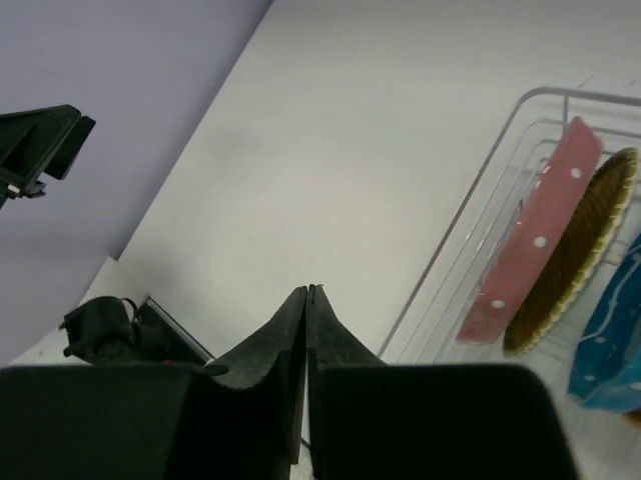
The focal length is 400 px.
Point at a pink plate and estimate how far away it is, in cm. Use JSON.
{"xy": [551, 204], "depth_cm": 22.8}
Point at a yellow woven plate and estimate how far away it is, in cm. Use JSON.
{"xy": [599, 212], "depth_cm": 23.9}
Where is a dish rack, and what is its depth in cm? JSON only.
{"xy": [606, 445], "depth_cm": 31.4}
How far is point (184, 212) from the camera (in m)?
0.72
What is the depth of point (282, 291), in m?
0.54
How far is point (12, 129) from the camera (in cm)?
34.0
